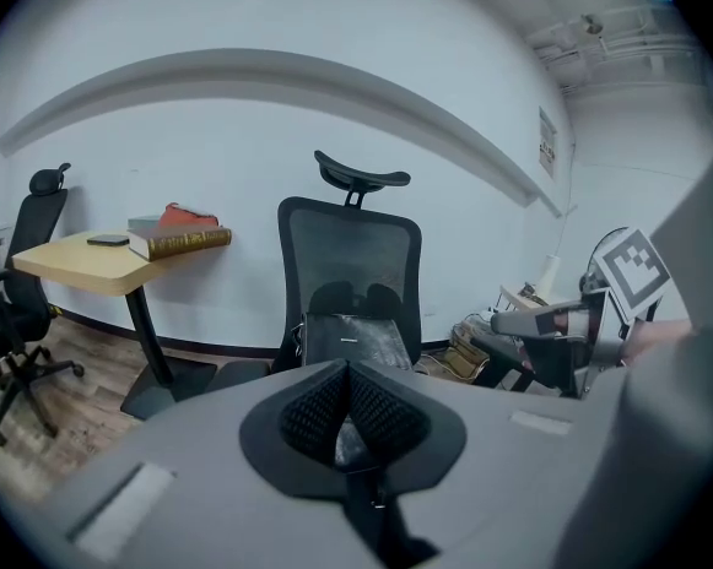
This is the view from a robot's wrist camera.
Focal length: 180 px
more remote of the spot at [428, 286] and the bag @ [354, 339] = the spot at [428, 286]
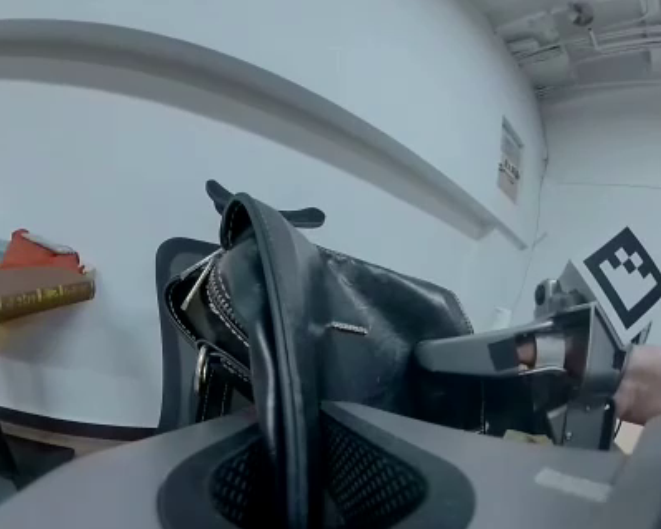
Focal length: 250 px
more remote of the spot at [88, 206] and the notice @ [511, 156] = the notice @ [511, 156]
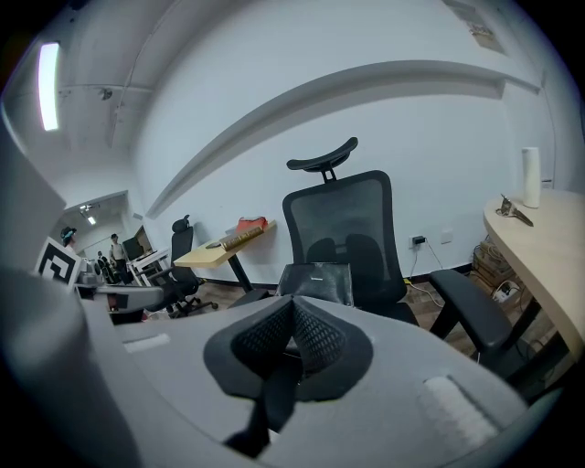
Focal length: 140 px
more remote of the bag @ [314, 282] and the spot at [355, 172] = the spot at [355, 172]
